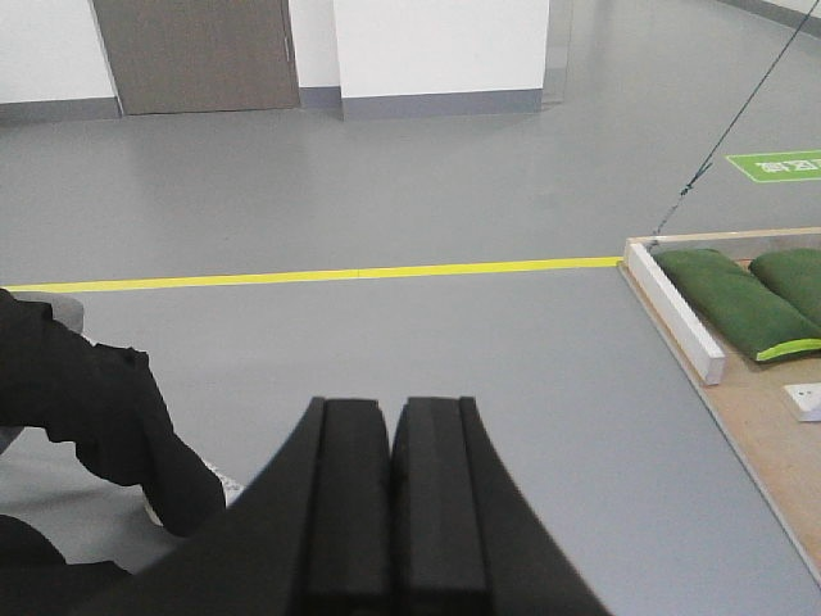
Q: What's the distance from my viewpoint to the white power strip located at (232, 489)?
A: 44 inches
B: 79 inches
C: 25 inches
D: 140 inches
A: A
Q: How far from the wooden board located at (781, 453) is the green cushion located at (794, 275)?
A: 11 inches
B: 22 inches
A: B
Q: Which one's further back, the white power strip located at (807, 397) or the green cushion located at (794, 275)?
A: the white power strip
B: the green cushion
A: B
